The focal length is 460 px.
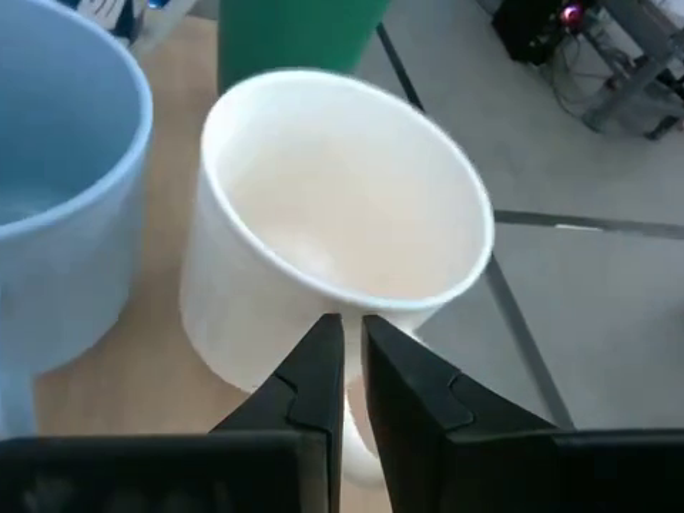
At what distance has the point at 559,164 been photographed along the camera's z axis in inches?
97.15

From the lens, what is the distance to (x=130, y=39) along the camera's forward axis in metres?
0.20

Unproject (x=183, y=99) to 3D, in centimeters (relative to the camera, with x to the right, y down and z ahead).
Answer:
(-8.9, -8.8, 25.4)

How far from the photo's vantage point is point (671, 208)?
8.729 ft

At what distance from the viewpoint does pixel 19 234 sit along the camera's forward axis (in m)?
0.09

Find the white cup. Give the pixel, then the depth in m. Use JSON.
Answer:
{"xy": [335, 214], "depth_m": 0.186}

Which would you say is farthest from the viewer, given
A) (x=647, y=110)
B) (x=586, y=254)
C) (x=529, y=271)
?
(x=647, y=110)

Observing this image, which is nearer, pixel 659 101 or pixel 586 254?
pixel 586 254

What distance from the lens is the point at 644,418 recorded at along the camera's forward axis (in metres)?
1.69

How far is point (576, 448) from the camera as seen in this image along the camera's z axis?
38 mm

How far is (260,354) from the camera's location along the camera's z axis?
140mm

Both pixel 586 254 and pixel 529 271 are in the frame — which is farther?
pixel 586 254

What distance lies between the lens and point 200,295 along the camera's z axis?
14.0 centimetres

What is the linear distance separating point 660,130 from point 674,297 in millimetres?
1473

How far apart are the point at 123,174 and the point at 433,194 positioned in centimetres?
9.8

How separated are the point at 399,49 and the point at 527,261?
54.04 inches

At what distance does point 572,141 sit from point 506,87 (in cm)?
48.6

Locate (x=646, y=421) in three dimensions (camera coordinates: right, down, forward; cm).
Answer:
(107.4, 58.2, 168.2)
